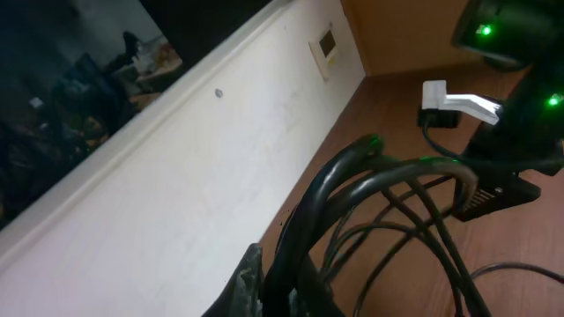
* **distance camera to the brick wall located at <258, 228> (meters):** no brick wall in this image
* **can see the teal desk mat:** no
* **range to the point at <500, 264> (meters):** 0.436
